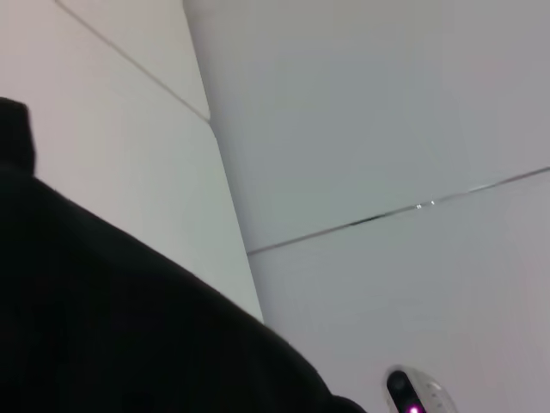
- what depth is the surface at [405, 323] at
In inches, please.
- Around 26.4 in.
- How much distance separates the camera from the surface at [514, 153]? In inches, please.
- I'd say 25.5 in.
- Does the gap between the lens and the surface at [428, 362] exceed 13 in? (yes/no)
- yes
